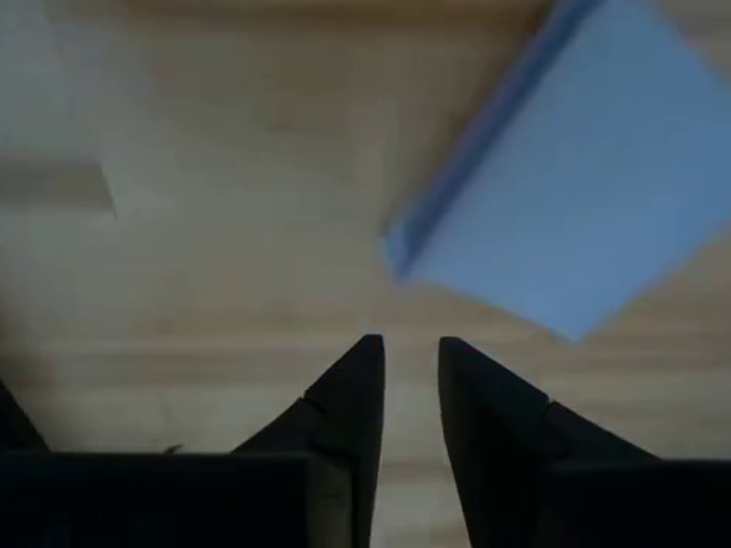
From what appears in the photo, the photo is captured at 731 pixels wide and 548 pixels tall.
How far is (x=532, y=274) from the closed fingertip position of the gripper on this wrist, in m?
0.045

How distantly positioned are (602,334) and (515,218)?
0.189 ft

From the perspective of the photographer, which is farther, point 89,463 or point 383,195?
point 383,195

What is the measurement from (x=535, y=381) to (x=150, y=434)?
13.5 cm

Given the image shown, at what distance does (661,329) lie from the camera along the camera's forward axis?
0.151 metres

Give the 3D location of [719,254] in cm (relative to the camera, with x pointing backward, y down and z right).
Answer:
(-13.1, -0.5, 9.6)

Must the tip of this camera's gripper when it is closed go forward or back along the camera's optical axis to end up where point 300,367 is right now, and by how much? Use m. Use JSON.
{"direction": "forward", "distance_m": 0.044}

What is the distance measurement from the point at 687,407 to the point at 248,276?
0.545ft

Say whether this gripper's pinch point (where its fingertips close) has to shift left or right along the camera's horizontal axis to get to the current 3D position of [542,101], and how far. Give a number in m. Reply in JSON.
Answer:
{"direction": "right", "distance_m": 0.024}

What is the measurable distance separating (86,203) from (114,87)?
2.9cm

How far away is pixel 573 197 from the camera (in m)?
0.116

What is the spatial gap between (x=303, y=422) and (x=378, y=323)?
0.077 m

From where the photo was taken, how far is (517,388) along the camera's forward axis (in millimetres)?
78

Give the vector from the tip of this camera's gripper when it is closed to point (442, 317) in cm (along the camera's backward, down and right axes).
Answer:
(-3.3, -0.8, 1.0)

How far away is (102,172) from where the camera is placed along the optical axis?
10.6 centimetres

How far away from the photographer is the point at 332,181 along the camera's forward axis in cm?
11.0

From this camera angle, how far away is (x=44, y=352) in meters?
0.142

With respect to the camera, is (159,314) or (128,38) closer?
(128,38)

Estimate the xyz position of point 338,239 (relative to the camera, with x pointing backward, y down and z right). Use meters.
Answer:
(-0.121, -0.008, -0.006)

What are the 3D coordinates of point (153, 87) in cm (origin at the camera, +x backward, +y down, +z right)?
(-9.5, -3.6, -4.1)

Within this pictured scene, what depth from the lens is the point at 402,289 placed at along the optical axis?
133 millimetres

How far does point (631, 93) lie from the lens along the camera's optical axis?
3.95 inches

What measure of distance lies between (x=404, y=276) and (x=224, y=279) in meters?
0.047

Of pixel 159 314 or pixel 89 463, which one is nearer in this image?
pixel 89 463

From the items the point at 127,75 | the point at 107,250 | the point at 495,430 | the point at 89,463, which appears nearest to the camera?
the point at 89,463

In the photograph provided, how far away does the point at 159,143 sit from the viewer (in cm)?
10.2

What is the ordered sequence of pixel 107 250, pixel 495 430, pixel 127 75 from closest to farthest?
pixel 495 430 → pixel 127 75 → pixel 107 250
